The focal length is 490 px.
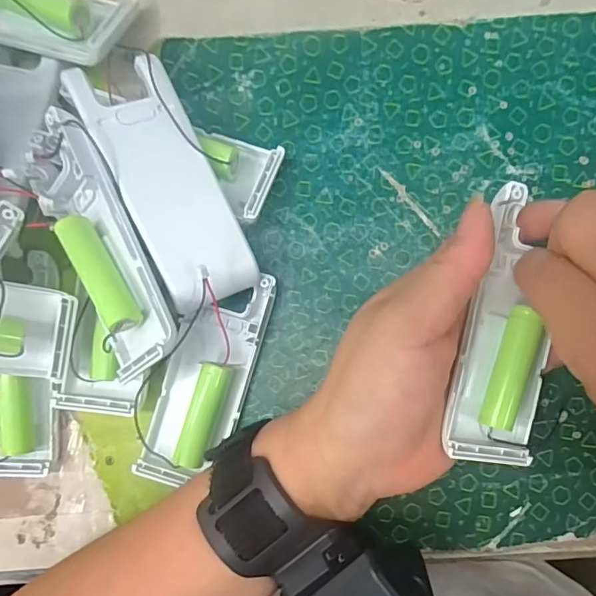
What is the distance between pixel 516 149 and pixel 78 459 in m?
0.257

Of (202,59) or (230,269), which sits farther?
(202,59)

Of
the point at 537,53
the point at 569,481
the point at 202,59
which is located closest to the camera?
the point at 569,481

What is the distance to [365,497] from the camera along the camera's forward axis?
0.177 m

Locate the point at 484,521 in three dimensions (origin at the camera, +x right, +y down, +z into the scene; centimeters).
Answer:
(8.6, 10.4, 20.3)

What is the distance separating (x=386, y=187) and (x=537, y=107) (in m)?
0.077

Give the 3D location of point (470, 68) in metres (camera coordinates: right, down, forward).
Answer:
(0.082, -0.103, 0.234)

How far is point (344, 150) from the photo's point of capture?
0.788 ft

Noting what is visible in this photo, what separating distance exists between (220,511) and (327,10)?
0.227m

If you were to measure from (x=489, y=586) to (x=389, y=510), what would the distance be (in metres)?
0.099

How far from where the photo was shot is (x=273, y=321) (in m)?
0.238

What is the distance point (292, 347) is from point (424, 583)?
11.9 cm

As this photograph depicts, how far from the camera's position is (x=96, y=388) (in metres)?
0.243

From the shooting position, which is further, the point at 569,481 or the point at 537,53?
the point at 537,53

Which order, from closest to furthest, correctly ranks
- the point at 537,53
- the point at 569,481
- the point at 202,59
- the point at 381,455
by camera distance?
the point at 381,455, the point at 569,481, the point at 537,53, the point at 202,59

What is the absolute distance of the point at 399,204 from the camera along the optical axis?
0.761 feet

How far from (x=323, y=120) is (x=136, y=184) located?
9.1cm

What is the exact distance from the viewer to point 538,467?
0.202 metres

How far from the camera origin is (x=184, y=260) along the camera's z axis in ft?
0.698

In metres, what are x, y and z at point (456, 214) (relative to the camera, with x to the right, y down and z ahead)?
(0.075, -0.037, 0.227)

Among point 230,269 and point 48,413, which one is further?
point 48,413

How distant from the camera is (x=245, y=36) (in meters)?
0.252

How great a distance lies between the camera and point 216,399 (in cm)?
22.5
